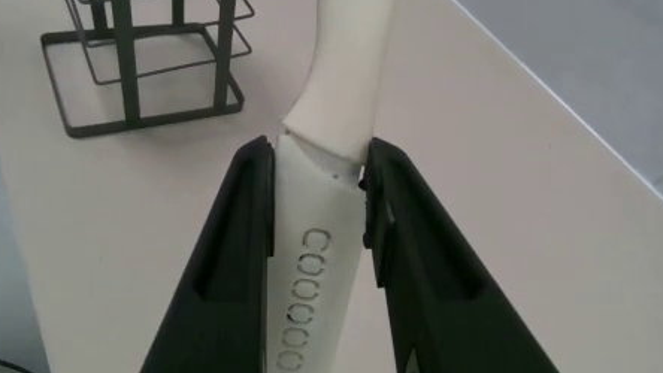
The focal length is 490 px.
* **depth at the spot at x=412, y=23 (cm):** 58.4
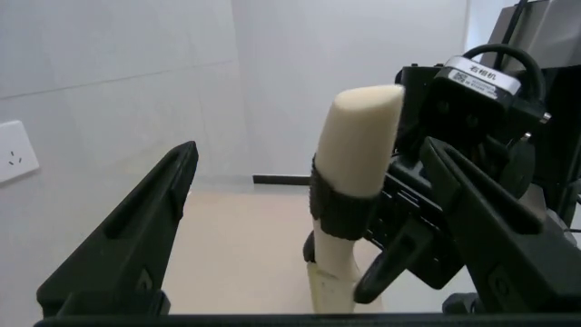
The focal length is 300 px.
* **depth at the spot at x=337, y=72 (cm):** 135.3
